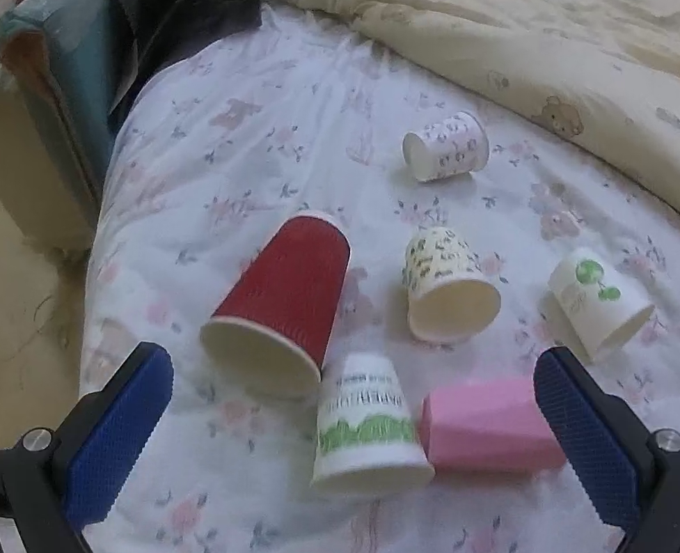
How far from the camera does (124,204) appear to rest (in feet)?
1.27

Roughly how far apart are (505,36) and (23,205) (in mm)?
955

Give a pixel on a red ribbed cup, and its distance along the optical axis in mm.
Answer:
(284, 319), 260 mm

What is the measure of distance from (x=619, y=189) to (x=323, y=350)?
1.277 ft

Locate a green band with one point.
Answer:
(367,423)

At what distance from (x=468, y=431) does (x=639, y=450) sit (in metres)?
0.19

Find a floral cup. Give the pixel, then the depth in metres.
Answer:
(447, 284), 0.287 metres

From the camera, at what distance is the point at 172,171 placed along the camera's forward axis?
417 mm

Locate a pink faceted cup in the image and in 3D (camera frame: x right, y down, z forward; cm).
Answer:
(486,427), at (8.8, 9.4, 24.1)

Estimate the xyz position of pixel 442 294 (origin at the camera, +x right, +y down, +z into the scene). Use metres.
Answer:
(0.071, 0.014, 0.294)

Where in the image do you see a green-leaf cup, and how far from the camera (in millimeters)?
(597, 305), 292 millimeters

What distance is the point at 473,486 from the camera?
0.27 metres

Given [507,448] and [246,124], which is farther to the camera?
[246,124]

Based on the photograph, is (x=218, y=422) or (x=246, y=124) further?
(x=246, y=124)

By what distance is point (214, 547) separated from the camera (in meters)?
0.23

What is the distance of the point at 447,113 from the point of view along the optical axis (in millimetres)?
508

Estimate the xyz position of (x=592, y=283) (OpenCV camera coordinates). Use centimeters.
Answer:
(20.1, 1.1, 30.1)

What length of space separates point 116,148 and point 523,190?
0.48 metres

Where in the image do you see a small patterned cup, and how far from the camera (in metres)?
(447, 146), 0.404 metres

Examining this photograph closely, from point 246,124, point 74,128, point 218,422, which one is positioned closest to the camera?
point 218,422

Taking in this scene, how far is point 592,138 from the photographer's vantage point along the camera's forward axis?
429mm

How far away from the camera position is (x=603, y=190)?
1.366 feet

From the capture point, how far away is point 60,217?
2.478 ft
